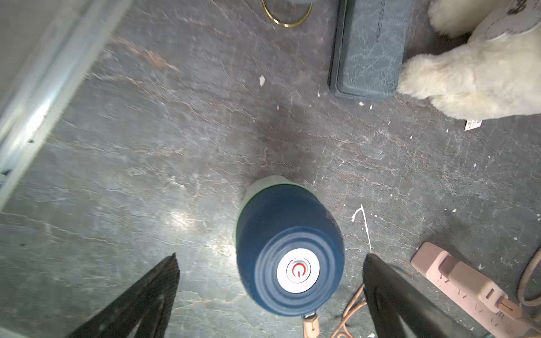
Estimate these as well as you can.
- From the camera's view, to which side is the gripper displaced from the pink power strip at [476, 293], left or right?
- left
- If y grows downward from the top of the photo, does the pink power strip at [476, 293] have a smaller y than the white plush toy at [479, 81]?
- no
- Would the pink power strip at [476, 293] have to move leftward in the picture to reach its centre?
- yes
